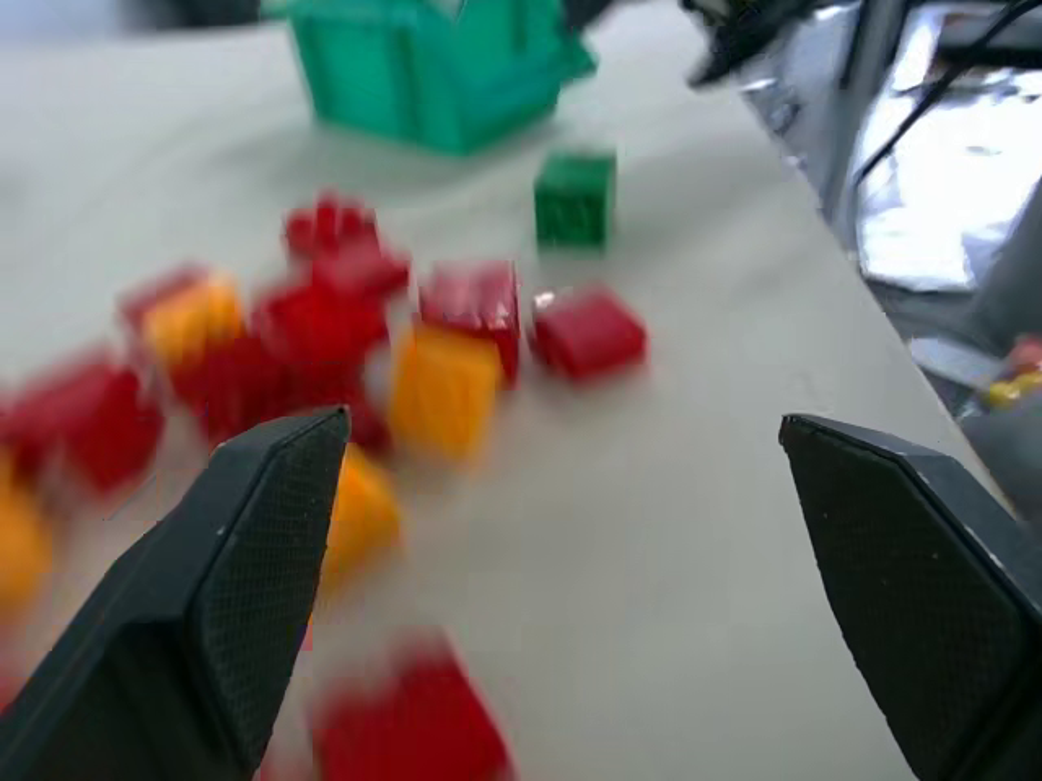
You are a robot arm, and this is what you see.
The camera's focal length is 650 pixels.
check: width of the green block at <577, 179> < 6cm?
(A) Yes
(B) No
A
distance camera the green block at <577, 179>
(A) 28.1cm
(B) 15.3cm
A
